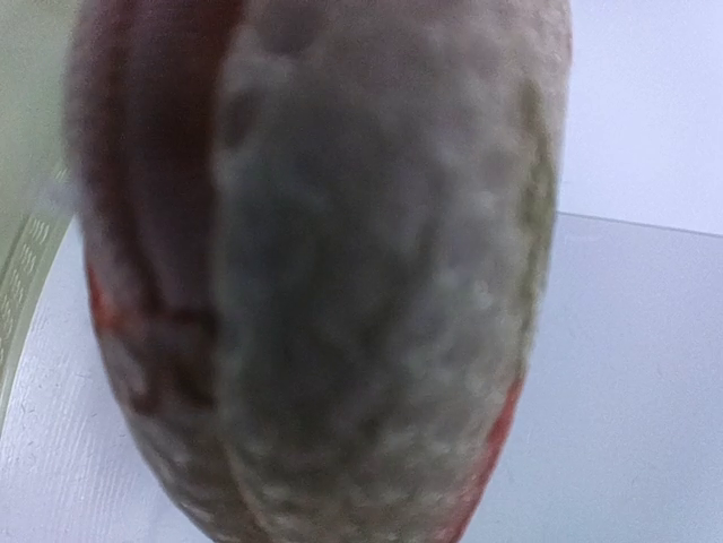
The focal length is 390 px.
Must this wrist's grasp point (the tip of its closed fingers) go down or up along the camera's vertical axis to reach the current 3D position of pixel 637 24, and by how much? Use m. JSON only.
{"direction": "up", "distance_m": 0.300}

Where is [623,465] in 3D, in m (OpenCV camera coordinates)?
(0.409, 0.301, 0.429)

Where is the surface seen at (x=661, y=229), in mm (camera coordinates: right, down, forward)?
(548, -65, 529)

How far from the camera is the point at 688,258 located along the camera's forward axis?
485 mm

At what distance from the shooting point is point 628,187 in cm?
49.8

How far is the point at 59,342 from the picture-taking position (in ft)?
0.632

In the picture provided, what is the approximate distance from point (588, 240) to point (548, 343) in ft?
0.657

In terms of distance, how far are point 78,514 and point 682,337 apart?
78.0 cm

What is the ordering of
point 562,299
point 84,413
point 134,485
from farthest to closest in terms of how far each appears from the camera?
point 562,299 → point 134,485 → point 84,413

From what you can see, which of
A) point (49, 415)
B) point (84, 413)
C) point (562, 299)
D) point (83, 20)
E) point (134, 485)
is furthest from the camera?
point (562, 299)

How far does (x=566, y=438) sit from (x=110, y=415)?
1.959 ft

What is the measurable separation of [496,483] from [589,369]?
0.768 ft

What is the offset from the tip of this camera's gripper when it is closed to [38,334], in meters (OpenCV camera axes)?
(-0.193, -0.010, 0.088)

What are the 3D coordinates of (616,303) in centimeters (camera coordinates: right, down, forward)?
(43.7, 6.3, 53.4)

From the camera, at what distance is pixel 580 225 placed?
0.619m

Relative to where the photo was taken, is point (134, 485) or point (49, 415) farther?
point (134, 485)

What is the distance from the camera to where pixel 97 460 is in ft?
0.706

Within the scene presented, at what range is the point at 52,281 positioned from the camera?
0.613 feet

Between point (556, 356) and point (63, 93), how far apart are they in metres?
0.684

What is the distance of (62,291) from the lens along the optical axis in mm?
193

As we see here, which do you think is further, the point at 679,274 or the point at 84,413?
the point at 679,274

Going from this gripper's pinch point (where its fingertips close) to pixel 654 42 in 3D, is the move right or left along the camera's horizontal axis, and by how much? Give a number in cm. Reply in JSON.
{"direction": "right", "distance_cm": 32.0}

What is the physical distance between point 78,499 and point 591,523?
2.107ft

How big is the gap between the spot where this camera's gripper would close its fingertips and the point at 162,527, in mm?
295

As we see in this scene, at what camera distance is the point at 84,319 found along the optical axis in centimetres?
20.6

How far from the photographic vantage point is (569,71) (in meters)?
0.362

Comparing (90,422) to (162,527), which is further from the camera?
(162,527)
